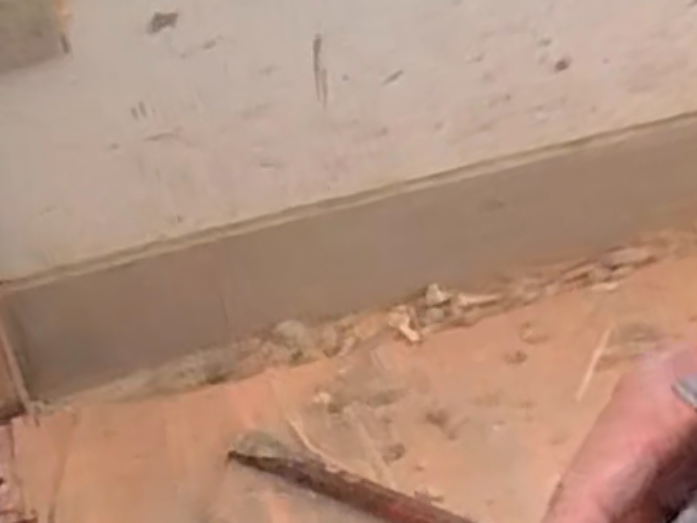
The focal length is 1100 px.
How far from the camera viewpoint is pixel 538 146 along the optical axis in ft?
2.307

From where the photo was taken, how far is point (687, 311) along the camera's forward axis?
0.712m

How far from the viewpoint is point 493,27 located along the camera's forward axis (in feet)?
2.110

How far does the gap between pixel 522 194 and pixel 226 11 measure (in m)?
0.244

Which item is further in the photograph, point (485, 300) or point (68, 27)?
point (485, 300)

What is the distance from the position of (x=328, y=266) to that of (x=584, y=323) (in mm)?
166

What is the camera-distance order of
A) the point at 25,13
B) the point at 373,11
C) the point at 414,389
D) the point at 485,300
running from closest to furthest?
the point at 25,13 → the point at 373,11 → the point at 414,389 → the point at 485,300

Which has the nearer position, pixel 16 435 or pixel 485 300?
pixel 16 435

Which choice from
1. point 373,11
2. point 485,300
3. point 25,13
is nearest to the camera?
point 25,13

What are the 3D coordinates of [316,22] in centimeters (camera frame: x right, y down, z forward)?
(-1.8, -13.2, 60.3)

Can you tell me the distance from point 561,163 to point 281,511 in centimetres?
28.7

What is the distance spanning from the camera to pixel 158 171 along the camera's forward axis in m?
0.626

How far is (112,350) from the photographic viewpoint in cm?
68.3

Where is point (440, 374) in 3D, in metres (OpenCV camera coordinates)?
(0.056, 0.069, 0.682)

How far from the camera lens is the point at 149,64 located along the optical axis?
1.910 feet

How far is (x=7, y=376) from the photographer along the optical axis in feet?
2.124

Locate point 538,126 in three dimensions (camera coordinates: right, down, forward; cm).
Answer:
(11.8, -8.4, 69.4)

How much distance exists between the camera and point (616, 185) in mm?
741

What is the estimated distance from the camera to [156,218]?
0.644m

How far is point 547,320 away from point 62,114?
0.333 meters

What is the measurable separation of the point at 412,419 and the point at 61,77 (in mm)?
283

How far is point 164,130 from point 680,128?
13.37 inches

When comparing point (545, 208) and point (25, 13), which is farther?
point (545, 208)
